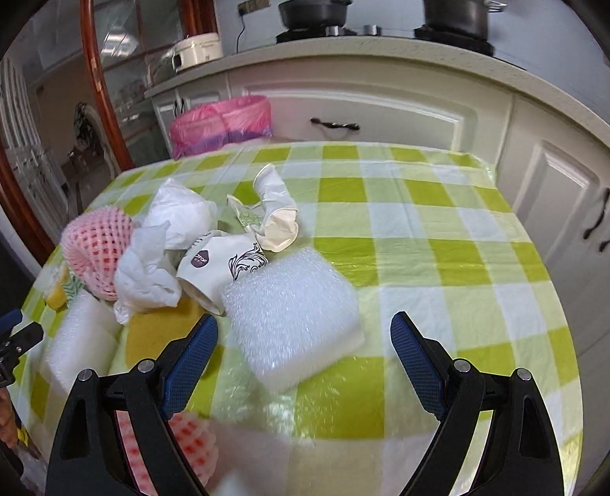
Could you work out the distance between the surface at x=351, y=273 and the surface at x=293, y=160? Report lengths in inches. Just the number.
9.0
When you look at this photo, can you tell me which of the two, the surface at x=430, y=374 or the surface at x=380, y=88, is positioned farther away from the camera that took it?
surface at x=380, y=88
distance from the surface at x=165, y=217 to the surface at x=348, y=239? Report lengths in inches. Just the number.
6.6
